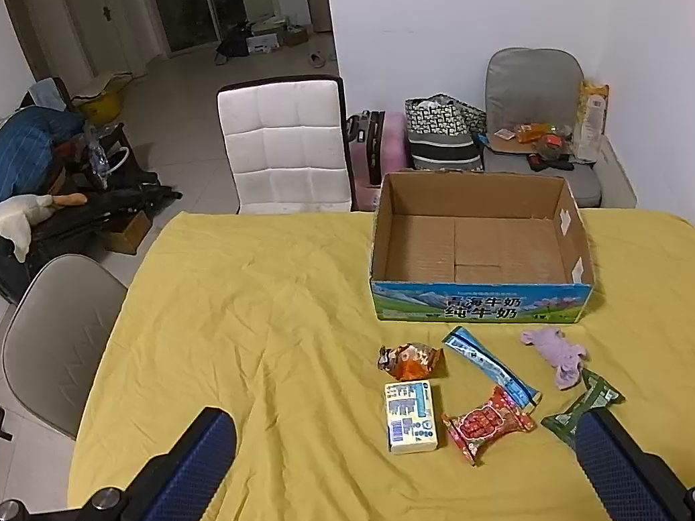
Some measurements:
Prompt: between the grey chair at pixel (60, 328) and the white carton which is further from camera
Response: the grey chair

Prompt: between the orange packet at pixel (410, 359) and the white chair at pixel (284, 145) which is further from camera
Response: the white chair

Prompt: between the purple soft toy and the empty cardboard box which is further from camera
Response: the empty cardboard box

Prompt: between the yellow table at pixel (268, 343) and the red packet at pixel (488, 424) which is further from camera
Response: the yellow table

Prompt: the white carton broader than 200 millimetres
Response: no

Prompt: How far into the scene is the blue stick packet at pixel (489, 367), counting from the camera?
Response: 680 millimetres

